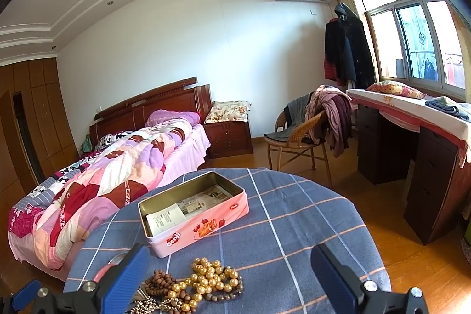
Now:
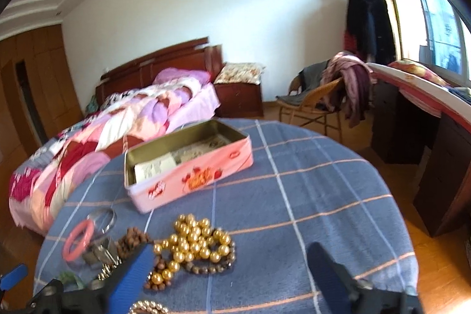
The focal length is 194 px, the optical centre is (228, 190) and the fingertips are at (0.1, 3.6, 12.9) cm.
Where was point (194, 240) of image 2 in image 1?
[211, 277]
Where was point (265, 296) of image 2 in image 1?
[268, 312]
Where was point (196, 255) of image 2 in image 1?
[214, 287]
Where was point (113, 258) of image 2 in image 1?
[145, 294]
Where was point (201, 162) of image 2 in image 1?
[208, 215]
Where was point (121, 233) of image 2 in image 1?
[148, 275]
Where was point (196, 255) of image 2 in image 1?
[214, 288]
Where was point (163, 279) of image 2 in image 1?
[190, 307]
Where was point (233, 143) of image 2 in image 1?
[232, 197]
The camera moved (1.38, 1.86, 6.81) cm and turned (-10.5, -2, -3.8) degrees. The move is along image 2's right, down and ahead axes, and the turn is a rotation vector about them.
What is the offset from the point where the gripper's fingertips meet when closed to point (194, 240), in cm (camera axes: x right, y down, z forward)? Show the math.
In image 1: (211, 277)
Lens distortion: small
Without the rotation = (211, 277) rotated by (10.5, 2, 3.8) degrees = (214, 236)
Shift in x = 214 - 194 = 20 px
Pixels from centre = 214 - 228 = -14 px
Depth = (focal length * move right - pixels from centre * move ahead) / shift = (194 * 1.38 - (-14) * 6.81) / 20 = (267.72 - (-95.34)) / 20 = 363.06 / 20 = 18.2 cm
Right of the camera ~ -3.3 cm
Down from the camera ~ 4.9 cm
From the fingertips = (right, down, depth) - fingertips = (-3.3, 4.9, 18.2) - (0.1, 3.6, 12.9) = (-3.4, 1.3, 5.3) cm
If I closed now, would that point be between the fingertips? no
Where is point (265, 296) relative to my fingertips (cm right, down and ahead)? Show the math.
In image 1: (268, 312)
Lens distortion: too large to triangulate
Depth by eye ~ 14.5 cm
Right of the camera ~ 3.1 cm
Down from the camera ~ 9.1 cm
From the fingertips = (right, down, depth) - fingertips = (3.1, 9.1, 14.5) - (0.1, 3.6, 12.9) = (3.0, 5.5, 1.6) cm
If I closed now, would that point be between the fingertips? no
